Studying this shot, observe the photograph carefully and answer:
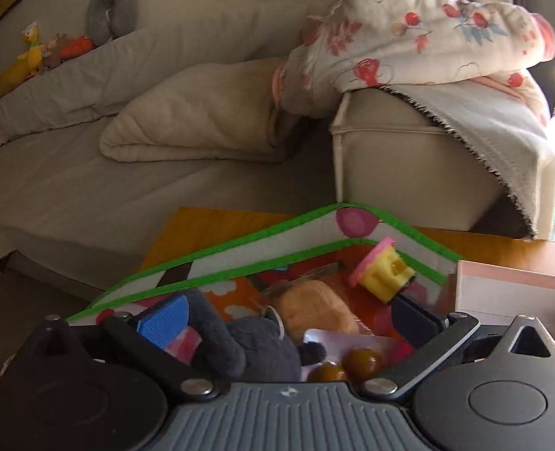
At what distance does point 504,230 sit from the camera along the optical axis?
11.16 inches

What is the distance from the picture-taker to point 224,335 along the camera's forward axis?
6.30 inches

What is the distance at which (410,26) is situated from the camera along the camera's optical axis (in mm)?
275

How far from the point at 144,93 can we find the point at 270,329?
2.182ft

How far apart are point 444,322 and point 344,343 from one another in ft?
0.444

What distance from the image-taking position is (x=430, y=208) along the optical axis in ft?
1.018

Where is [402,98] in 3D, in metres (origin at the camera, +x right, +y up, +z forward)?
(0.126, 0.128, 0.278)

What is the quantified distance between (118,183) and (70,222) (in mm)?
146

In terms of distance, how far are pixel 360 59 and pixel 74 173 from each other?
2.468 feet

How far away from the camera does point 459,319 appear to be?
8.1cm

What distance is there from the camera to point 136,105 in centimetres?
60.1

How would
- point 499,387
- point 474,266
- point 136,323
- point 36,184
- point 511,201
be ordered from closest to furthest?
point 499,387 → point 136,323 → point 474,266 → point 511,201 → point 36,184

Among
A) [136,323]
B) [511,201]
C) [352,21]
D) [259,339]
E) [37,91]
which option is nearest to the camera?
[136,323]

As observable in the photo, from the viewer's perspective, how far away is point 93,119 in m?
1.084

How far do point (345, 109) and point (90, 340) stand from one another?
298 millimetres

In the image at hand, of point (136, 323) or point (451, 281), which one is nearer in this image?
point (136, 323)

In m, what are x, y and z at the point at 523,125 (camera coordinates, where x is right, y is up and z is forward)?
(0.245, 0.100, 0.227)

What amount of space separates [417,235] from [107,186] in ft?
2.036

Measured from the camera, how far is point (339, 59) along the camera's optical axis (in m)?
0.328

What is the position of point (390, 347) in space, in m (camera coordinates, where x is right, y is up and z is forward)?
(0.083, -0.090, 0.205)

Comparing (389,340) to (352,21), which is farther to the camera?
(352,21)

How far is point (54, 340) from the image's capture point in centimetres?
6.9

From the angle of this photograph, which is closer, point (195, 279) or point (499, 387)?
point (499, 387)
